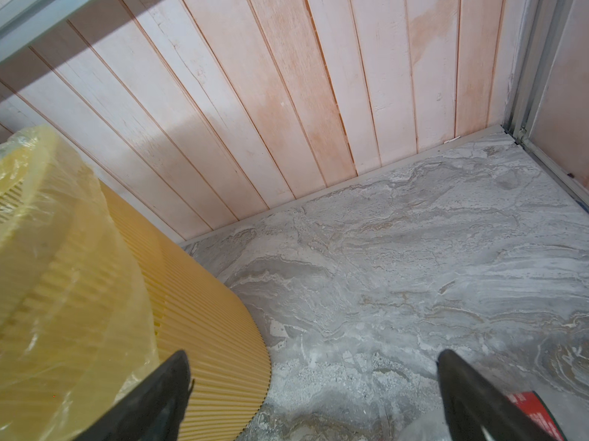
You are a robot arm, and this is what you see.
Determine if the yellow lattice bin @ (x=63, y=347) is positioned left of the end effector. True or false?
true
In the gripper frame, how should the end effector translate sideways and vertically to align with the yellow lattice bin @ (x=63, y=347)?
left by 132 mm, down by 25 mm
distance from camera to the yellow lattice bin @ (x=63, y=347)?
about 130 mm
